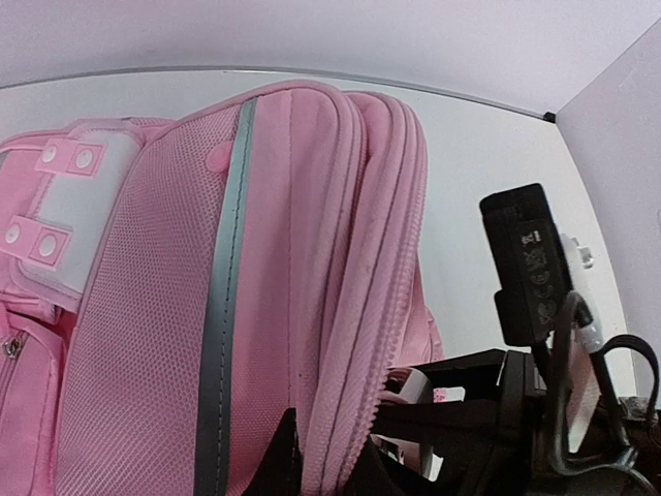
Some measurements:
**Question:** Pixel column 523, row 273 further away than pixel column 470, row 321? (Y/N)
**Answer:** N

**Question:** How far away does pixel column 385, row 204 sit from the point where this was shot? A rough figure will do. Don't use digits.
**Answer:** nine centimetres

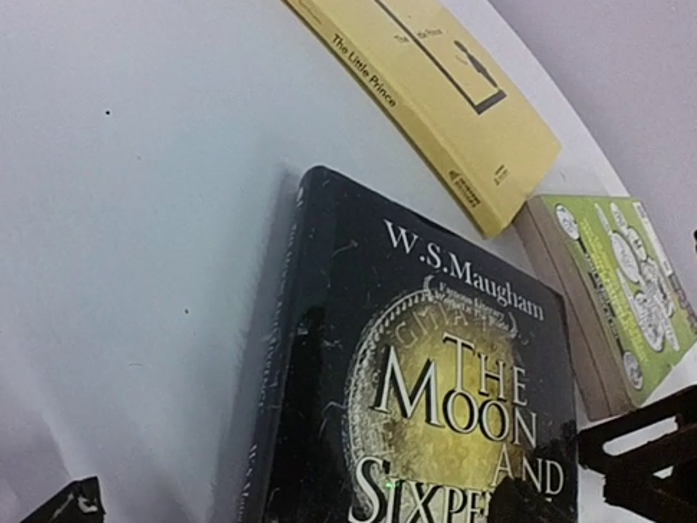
**Question:** Pixel column 562, row 365 further away than pixel column 111, row 58? (Y/N)
**Answer:** Y

**Question:** How far away does pixel column 305, row 338 sit from the point where this was shot? A rough figure will do. Don't use digits.
**Answer:** fourteen centimetres

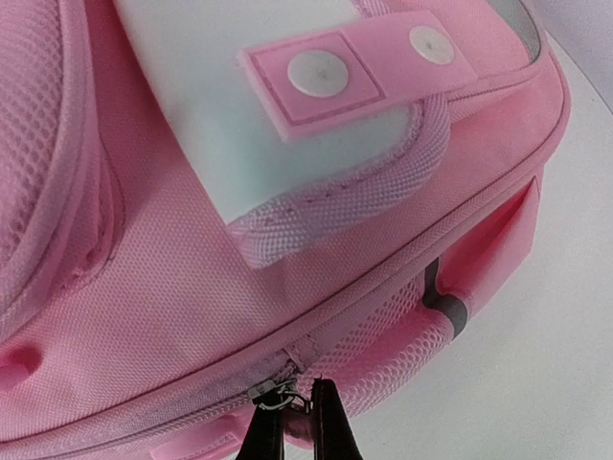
**Question:** Pixel column 56, row 221 further away than pixel column 174, row 93? (Y/N)
**Answer:** N

**Question:** How far away does pixel column 175, row 165 sit from the point where this was shot? A rough figure will do. Don't use digits.
**Answer:** nine centimetres

